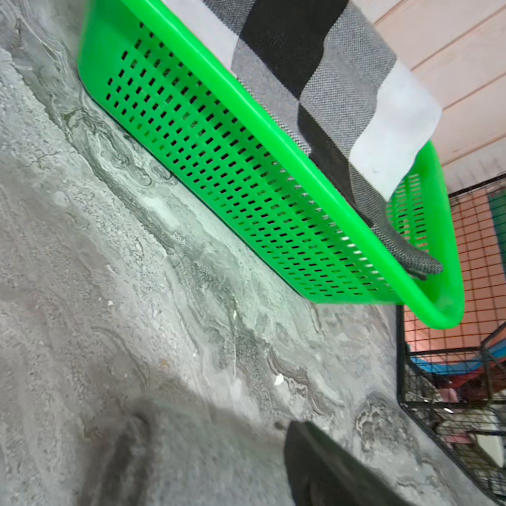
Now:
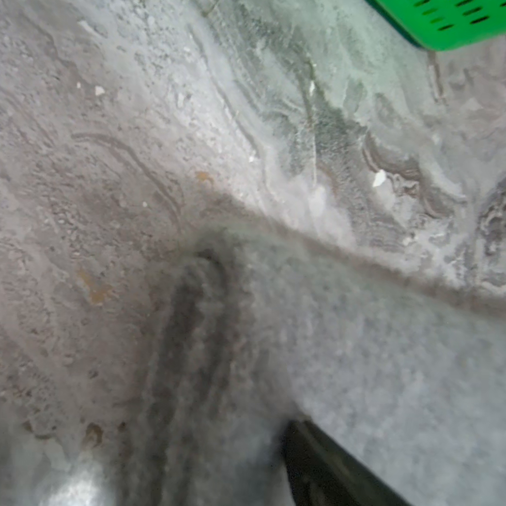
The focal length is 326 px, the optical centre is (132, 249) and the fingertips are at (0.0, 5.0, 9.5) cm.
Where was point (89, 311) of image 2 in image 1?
[81, 443]
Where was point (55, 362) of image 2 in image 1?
[54, 478]
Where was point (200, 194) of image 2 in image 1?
[160, 373]
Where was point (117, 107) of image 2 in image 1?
[118, 313]
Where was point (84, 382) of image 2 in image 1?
[68, 497]
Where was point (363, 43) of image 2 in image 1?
[268, 291]
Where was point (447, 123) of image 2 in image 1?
[325, 348]
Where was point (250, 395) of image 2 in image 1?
out of view
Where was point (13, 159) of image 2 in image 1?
[56, 336]
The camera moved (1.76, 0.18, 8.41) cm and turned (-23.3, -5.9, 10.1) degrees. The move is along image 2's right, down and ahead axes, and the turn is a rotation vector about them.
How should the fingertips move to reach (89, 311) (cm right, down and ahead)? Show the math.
Same point in image 1: (81, 443)
Lens distortion: small
Corrected for the turn = (81, 443) rotated by (23.3, 5.9, -10.1) degrees = (139, 294)
Shift in x = 139 − 89 = 50 px
Pixels from centre = 139 − 132 = 7 px
Depth = (focal length × move right − pixels from centre × move ahead) ÷ shift = (326 × 1.76 − 7 × 8.41) ÷ 50 = (573.76 − 58.87) ÷ 50 = 514.89 ÷ 50 = 10.3 cm
Right of the camera ≈ -1.4 cm
Down from the camera ≈ 1.8 cm
Offset = (right, down, depth) − fingertips = (-1.4, 1.8, 10.3) − (0.0, 5.0, 9.5) = (-1.4, -3.2, 0.8) cm
Between the fingers? no
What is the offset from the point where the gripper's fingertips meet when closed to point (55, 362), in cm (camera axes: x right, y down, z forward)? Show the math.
Same point in image 1: (54, 478)
Lens distortion: small, but non-square pixels can throw off triangulation
Depth by eye ≈ 10.7 cm
Right of the camera ≈ -2.5 cm
Down from the camera ≈ 3.5 cm
Offset = (right, down, depth) − fingertips = (-2.5, 3.5, 10.7) − (0.0, 5.0, 9.5) = (-2.5, -1.5, 1.2) cm
Between the fingers? no
